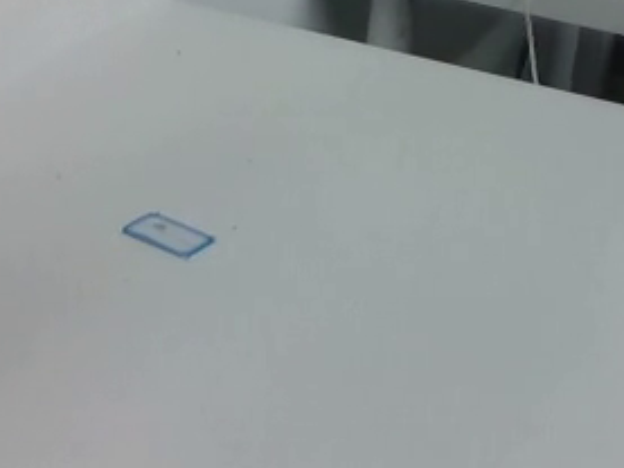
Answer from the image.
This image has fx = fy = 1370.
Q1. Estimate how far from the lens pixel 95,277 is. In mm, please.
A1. Around 548 mm.

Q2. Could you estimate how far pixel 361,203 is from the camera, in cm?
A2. Its depth is about 62.5 cm.

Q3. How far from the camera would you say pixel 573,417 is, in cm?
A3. Somewhere near 47.9 cm.

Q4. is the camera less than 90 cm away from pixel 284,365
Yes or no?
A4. yes

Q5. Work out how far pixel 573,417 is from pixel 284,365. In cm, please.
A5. ~10.4 cm

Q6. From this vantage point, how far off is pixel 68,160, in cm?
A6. Around 64.6 cm.

